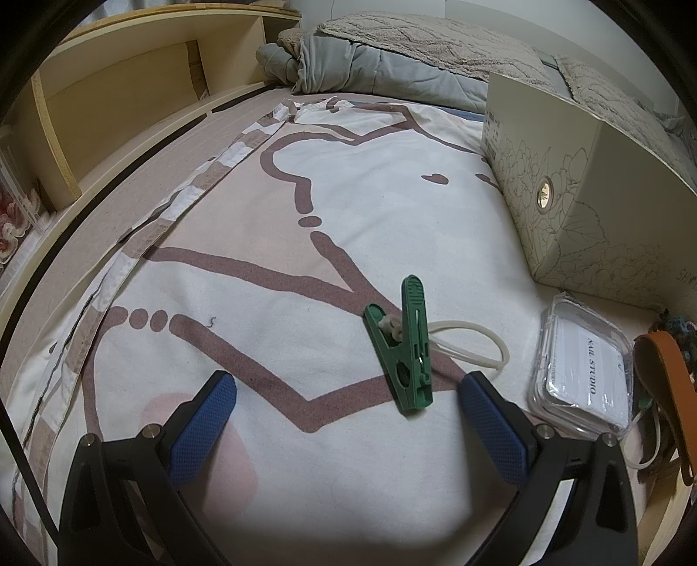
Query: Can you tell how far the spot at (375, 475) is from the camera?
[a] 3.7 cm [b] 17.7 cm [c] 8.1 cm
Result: [c] 8.1 cm
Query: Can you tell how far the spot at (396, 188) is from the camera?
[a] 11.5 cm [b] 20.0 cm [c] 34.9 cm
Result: [b] 20.0 cm
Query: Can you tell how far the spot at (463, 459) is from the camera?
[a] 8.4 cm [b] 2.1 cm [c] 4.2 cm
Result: [a] 8.4 cm
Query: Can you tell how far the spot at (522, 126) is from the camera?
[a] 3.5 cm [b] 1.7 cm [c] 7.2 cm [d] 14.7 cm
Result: [d] 14.7 cm
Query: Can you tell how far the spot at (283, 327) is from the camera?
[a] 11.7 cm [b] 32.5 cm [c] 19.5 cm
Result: [a] 11.7 cm
